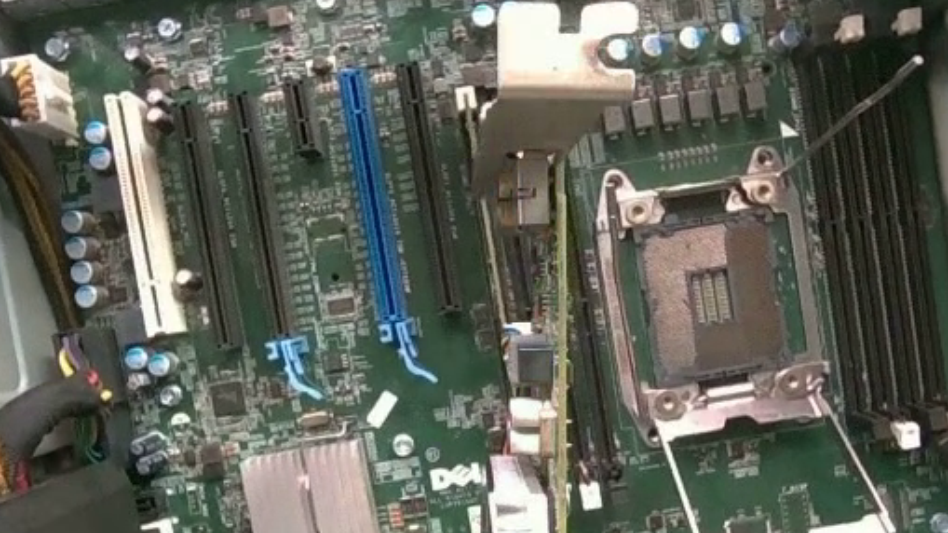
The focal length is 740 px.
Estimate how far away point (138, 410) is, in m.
0.27
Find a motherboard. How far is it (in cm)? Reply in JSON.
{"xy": [319, 261], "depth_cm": 27.1}
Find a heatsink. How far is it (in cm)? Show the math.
Pixel: (308, 505)
Edges: (248, 513), (372, 492)
Size in pixels = √((372 − 248)² + (513 − 492)²) = 126 px
Physical size ≈ 4.5 cm
Distance = focal length × physical size ÷ size in pixels = 740 × 4.5 ÷ 126 = 26.4 cm
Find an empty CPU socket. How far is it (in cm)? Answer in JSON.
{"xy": [712, 280], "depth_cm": 27.0}
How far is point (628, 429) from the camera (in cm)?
27.3
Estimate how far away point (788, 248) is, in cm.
27.1
